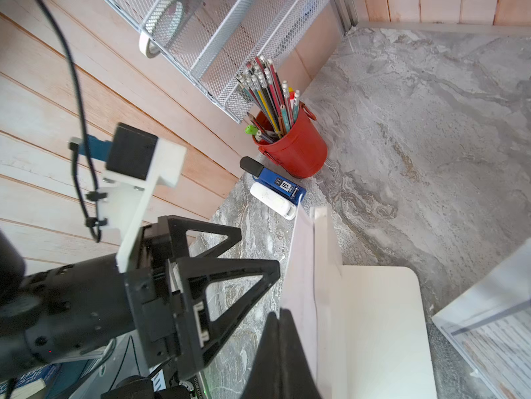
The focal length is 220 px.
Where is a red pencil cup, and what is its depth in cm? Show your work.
Pixel: (299, 151)
Endpoints: (274, 161), (317, 131)
Apparent span = √((317 - 274)² + (161 - 131)²) = 52 px
Actual span ≈ 8.8 cm
Depth = focal length × actual span / apparent span = 220 × 8.8 / 52 = 37.2 cm
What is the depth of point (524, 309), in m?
0.12
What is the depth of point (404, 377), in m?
0.25
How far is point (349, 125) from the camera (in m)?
0.42
